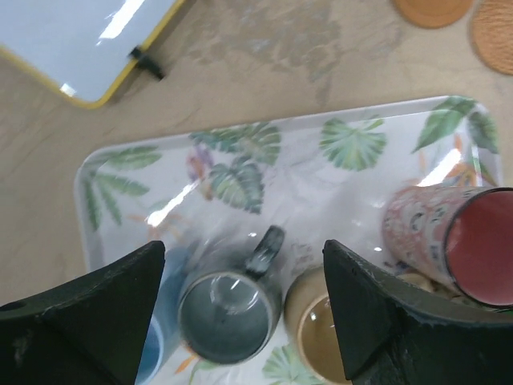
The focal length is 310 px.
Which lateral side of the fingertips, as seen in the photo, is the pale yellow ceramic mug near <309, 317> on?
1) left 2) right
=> 2)
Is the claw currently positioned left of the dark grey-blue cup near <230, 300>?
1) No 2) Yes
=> 1)
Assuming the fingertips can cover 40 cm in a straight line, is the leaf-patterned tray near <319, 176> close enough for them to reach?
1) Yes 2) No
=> 1)
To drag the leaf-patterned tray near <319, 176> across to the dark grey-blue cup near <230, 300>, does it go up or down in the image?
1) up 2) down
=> 2)
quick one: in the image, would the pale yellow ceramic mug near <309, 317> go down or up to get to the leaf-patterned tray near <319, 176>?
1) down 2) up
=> 2)
